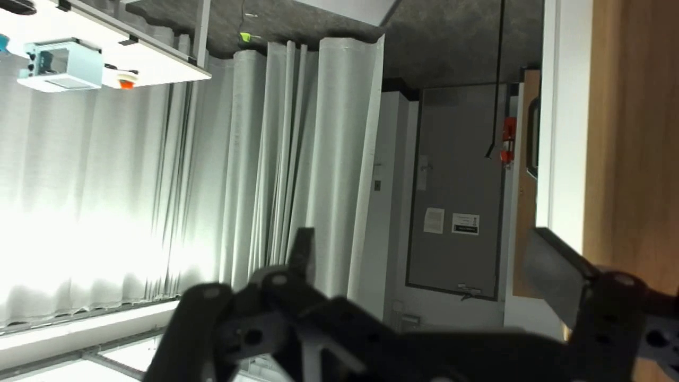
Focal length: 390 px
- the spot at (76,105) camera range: 2.49 m
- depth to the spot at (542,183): 1.35 m
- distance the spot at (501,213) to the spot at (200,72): 2.57 m
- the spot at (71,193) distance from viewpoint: 2.44 m
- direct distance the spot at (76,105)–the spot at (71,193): 0.56 m
